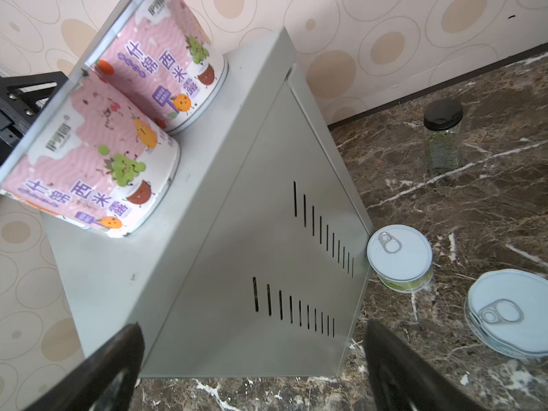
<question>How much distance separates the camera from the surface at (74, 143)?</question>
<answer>97 millimeters.</answer>
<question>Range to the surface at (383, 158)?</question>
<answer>474 millimeters.</answer>
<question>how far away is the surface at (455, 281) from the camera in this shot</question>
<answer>336 millimeters.</answer>
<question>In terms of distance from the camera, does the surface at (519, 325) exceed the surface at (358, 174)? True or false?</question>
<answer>False.</answer>
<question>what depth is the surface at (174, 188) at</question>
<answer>129 millimeters.</answer>
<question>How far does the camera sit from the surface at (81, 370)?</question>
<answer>64 millimeters.</answer>
